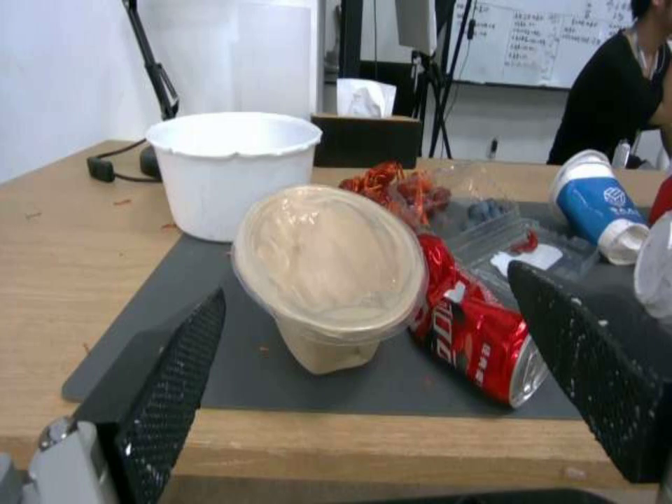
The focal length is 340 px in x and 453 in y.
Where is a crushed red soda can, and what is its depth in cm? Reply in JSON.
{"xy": [460, 326], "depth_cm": 25.0}
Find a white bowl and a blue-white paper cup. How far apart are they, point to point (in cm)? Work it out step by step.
White bowl: at (225, 159), depth ~ 36.7 cm
Blue-white paper cup: at (589, 198), depth ~ 45.6 cm
Offset in the image plane ~ 46.1 cm
Depth offset = 45.6 - 36.7 = 8.9 cm
Total distance = sqrt(offset in the image plane**2 + depth offset**2) = sqrt(46.1**2 + 8.9**2) = 47.0 cm
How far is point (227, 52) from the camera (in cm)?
73.8
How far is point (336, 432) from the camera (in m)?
0.222
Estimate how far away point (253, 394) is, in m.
0.243
